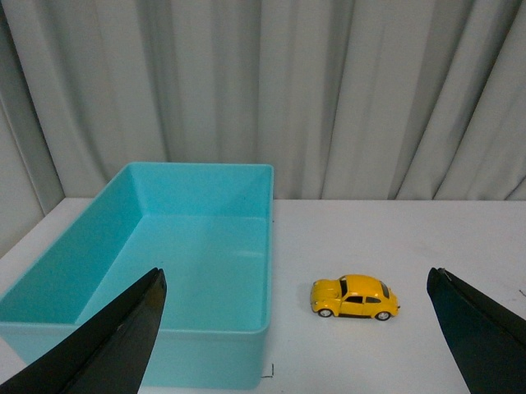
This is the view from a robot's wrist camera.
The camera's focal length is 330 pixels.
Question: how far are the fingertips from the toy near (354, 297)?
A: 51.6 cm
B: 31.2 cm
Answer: B: 31.2 cm

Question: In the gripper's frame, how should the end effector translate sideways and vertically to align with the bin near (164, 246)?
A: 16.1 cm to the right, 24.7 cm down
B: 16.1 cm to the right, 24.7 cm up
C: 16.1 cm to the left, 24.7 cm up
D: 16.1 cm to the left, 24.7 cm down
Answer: D: 16.1 cm to the left, 24.7 cm down

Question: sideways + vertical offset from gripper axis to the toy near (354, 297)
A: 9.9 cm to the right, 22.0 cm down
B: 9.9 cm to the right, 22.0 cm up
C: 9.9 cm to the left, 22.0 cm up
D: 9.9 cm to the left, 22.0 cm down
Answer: A: 9.9 cm to the right, 22.0 cm down

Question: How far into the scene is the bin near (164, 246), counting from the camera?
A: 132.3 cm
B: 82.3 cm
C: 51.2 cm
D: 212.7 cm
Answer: C: 51.2 cm

